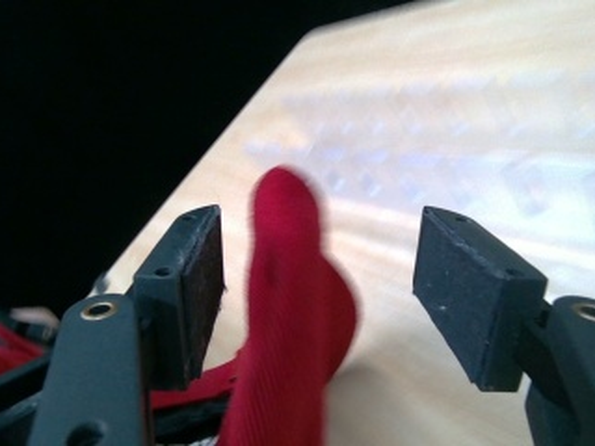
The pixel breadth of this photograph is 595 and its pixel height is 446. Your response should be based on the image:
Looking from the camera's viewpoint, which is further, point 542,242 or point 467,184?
point 467,184

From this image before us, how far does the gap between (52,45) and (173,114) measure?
0.249 meters

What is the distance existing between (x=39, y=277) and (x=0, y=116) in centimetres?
34.2

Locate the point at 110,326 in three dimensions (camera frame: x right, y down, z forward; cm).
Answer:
(-2.9, 1.6, 6.2)

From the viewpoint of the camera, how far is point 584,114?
0.275 m

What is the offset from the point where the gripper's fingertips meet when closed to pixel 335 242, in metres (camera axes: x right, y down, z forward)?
(0.026, 0.010, 0.227)

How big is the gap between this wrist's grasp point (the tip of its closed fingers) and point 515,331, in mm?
53

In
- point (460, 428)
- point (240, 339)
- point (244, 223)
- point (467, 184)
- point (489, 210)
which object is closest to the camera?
point (460, 428)

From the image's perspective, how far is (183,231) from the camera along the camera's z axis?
0.281ft

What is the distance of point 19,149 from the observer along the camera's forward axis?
0.763 m

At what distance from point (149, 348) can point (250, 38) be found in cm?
94.2

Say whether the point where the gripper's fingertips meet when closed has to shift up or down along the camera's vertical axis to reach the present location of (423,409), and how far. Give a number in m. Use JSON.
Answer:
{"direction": "down", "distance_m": 0.095}

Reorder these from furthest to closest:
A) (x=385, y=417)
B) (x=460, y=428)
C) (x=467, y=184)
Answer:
(x=467, y=184) → (x=385, y=417) → (x=460, y=428)

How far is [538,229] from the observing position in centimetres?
24.3

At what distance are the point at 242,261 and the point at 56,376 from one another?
348mm

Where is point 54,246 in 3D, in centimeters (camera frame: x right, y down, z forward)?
(-52.0, 5.0, 84.9)

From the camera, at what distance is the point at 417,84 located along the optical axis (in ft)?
1.348

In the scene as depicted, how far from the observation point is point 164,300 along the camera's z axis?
0.228ft

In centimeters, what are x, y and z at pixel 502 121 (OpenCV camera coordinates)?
(15.6, -7.7, 31.0)

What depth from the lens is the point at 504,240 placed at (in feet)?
0.822

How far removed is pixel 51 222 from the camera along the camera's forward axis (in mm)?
831

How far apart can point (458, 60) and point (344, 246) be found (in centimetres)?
22.4

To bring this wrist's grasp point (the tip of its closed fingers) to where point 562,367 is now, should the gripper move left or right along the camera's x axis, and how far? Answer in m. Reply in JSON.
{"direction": "right", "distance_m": 0.034}

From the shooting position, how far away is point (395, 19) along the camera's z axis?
52.6 cm

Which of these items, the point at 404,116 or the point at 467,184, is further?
the point at 404,116

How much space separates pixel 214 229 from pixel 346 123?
36.8 cm
